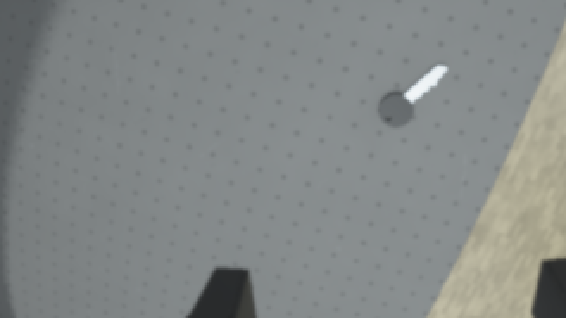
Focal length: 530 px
I'd like the distance from the camera to the key located at (404, 101). No need to be exact. -> Seen from the camera, the key located at (404, 101) lies at a depth of 30 cm.
What's the distance to the surface at (387, 109) from the camera position? No need to be exact. -> In this image, the depth of the surface at (387, 109) is roughly 31 cm.
Let me know the depth of the surface at (311, 277). No need to be exact. -> In camera coordinates, the surface at (311, 277) has a depth of 37 cm.
Depth reading at the surface at (332, 44)? No need to be exact. -> The camera is separated from the surface at (332, 44) by 30 cm.
Can you tell how far the surface at (408, 23) is from the camera? No need to be exact. -> Measured from the camera, the surface at (408, 23) is 29 cm away.
distance camera the surface at (340, 192)
No need to be exact. -> The depth of the surface at (340, 192) is 34 cm.
